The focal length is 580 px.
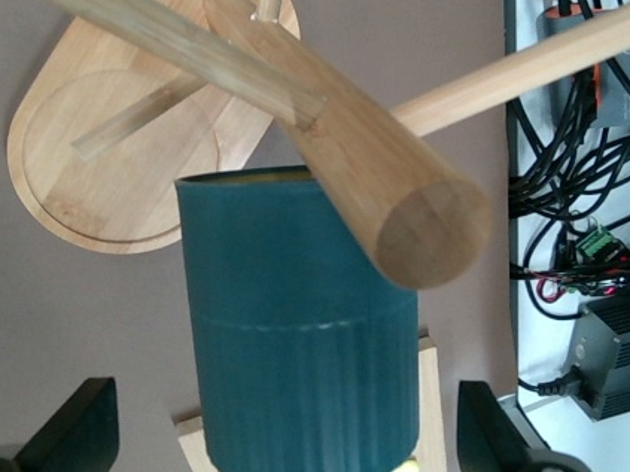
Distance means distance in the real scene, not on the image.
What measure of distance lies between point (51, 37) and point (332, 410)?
0.279m

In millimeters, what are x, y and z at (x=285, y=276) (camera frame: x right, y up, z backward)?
(-8, -11, -159)

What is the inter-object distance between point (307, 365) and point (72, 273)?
296 millimetres

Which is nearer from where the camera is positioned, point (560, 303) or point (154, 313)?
point (154, 313)

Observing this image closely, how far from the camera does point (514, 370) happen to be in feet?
2.000

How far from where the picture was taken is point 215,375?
180 millimetres

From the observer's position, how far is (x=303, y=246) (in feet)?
0.512

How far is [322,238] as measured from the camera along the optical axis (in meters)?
0.156

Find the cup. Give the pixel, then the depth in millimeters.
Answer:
[297, 337], 163 millimeters

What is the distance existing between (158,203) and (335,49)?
15.9 cm

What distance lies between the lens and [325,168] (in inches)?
5.02

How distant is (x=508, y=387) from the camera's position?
62.0cm

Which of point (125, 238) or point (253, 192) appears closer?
point (253, 192)

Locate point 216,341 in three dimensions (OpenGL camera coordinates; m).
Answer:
(-0.029, -0.031, -0.175)

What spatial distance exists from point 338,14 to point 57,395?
1.168ft

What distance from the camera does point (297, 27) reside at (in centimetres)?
35.8

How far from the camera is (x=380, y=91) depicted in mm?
407

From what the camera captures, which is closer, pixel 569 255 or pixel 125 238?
pixel 125 238
